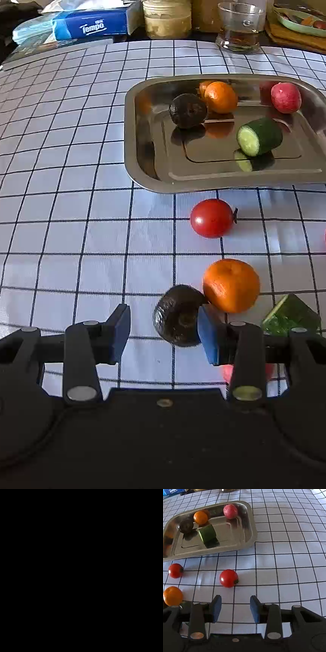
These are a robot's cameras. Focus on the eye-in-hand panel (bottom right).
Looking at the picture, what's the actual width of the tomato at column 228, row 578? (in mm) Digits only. 35
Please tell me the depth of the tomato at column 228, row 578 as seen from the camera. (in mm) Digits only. 231
